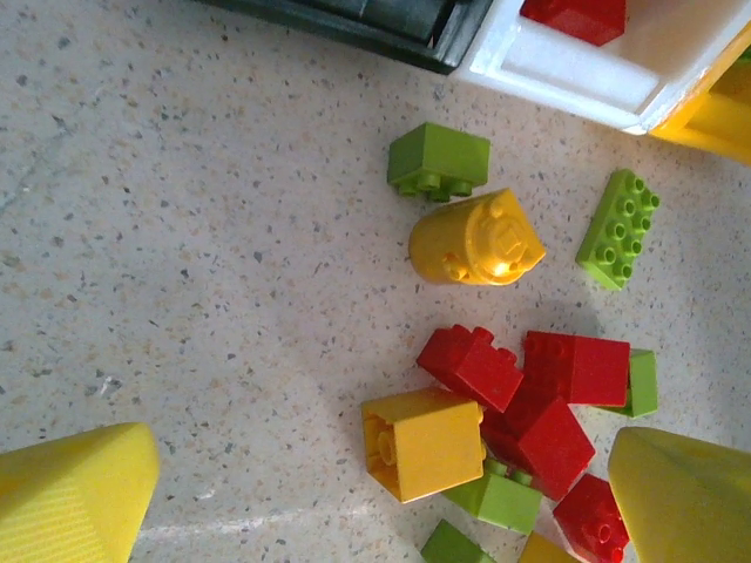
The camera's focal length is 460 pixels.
### Which direction of camera yaw, left or right, would take the green lego at column 622, row 222 farther from the middle of the image?
Left

### If the photo were rotated 180 degrees, would the yellow block at column 424, row 445 be to the right or left of the green lego at column 622, row 222?
Right

### Would tapping the green brick at column 499, row 499 from the left move it closer to the middle of the image?
No

### With +z pointing forward from the camera, does the yellow block at column 424, row 445 have the lesser z coordinate compared with the green lego at column 622, row 222?
Yes

